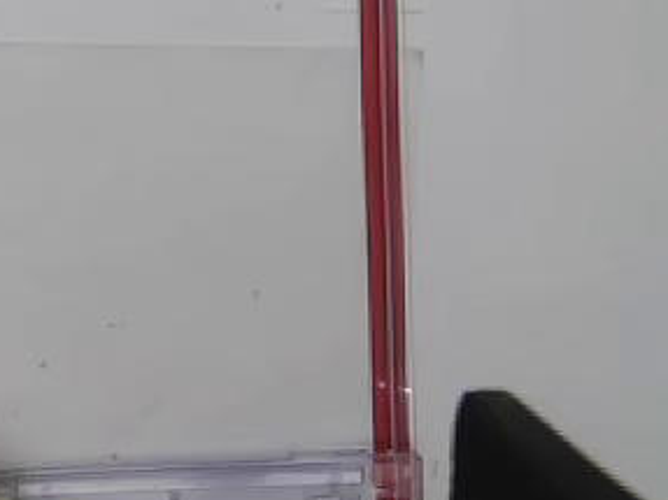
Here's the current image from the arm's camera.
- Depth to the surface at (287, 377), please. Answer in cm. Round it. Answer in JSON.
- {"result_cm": 33}
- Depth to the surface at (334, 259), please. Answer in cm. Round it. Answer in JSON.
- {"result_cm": 33}
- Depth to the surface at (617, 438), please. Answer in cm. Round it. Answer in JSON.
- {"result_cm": 35}
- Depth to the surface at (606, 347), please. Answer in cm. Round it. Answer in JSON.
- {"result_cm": 34}
